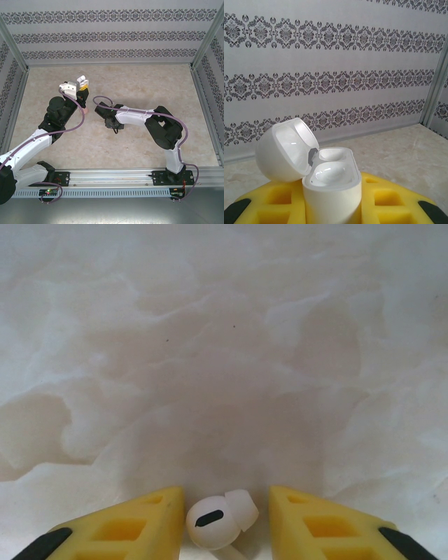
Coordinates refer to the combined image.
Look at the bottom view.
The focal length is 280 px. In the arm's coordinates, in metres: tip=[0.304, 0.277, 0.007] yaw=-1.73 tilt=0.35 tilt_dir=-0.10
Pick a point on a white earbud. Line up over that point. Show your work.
White earbud: at (211, 521)
Where the gripper would land: (226, 499)
Gap right in the image: about -0.005 m
Gap up in the image: about -0.003 m
Image right, in the arm's axes = (cos(yaw), sin(yaw)) = (cos(-1.73), sin(-1.73)) = (-0.159, -0.987)
Image up, in the arm's axes = (-sin(yaw), cos(yaw)) = (0.987, -0.159)
Move = gap right * image right + gap up * image up = -0.005 * (-0.159, -0.987) + (-0.003) * (0.987, -0.159) = (-0.002, 0.005) m
New position = tip + move = (0.304, 0.277) + (-0.002, 0.005) = (0.302, 0.282) m
Distance to move = sqrt((-0.002)^2 + 0.005^2) = 0.005 m
Lined up already (within 0.02 m)? 0.005 < 0.02, so yes
